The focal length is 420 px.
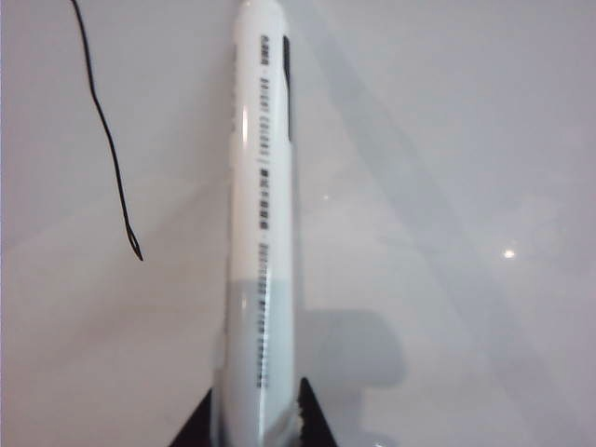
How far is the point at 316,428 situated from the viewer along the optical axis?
0.266 ft

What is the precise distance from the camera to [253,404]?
0.08m

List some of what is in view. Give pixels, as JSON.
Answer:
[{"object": "marker pen", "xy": [262, 214]}]

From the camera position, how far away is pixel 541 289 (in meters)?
0.12

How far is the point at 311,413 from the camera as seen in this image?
0.276 feet

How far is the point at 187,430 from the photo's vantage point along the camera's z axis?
0.08 metres
